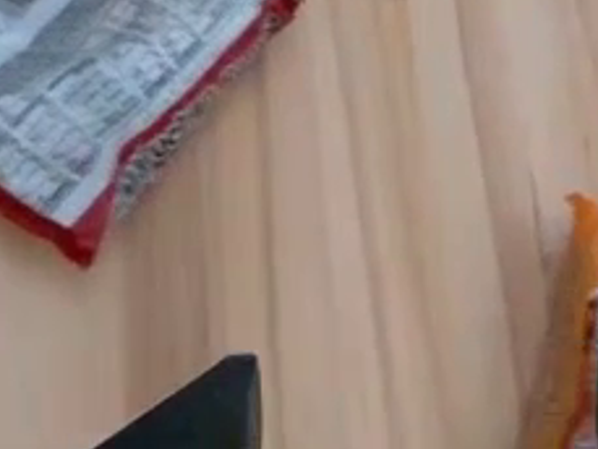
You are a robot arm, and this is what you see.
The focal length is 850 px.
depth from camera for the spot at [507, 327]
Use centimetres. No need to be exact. 33
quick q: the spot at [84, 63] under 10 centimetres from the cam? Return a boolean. False
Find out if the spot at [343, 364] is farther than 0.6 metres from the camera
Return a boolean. False
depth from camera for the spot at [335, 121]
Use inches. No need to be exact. 13
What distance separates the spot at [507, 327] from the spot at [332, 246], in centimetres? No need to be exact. 8
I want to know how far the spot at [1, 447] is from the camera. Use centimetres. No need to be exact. 26
